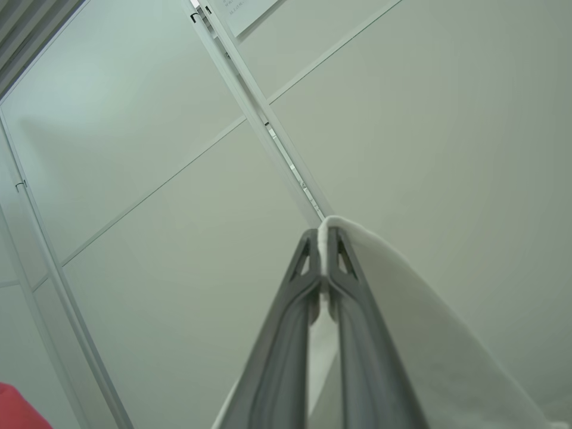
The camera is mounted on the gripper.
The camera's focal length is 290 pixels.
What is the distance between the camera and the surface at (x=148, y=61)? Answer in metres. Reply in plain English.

Close to 1.005m.

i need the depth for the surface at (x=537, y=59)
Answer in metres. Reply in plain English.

It's roughly 0.637m from the lens.

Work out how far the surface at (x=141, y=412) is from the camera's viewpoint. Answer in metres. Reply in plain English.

Looks like 1.053m.

